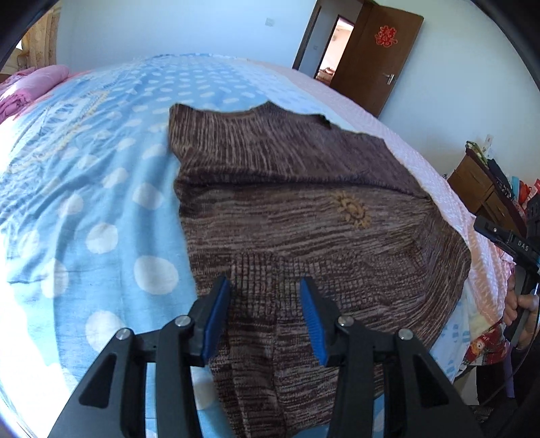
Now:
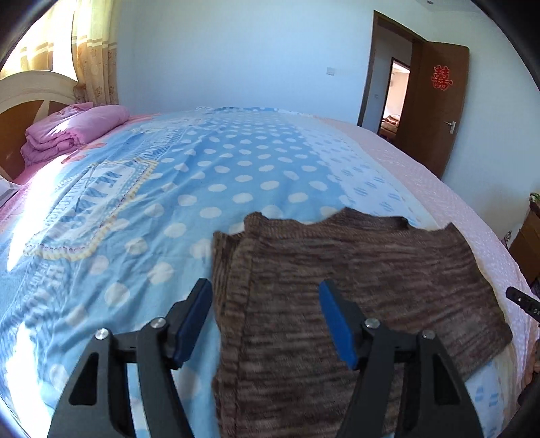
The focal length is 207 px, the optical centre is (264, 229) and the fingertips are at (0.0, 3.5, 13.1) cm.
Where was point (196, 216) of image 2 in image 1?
[150, 114]
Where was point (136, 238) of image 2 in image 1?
[101, 130]
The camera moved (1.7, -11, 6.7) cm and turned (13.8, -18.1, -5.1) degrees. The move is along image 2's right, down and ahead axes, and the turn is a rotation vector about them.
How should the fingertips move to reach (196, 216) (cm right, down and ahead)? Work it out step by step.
In image 1: (150, 114)
Lens distortion: too large to triangulate
Depth by eye ≈ 28.0 cm
Right of the camera ≈ -9.5 cm
Down from the camera ≈ -1.9 cm
Offset = (right, down, depth) - fingertips = (-9.5, -1.9, 28.0) - (0.0, 3.5, 13.1) = (-9.5, -5.4, 14.9) cm
Between the fingers? no
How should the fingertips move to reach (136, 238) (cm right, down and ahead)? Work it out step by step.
In image 1: (101, 130)
Lens distortion: too large to triangulate
Depth by eye ≈ 22.9 cm
Right of the camera ≈ -16.4 cm
Down from the camera ≈ 1.1 cm
Offset = (right, down, depth) - fingertips = (-16.4, 1.1, 22.9) - (0.0, 3.5, 13.1) = (-16.4, -2.4, 9.8) cm
Between the fingers? no
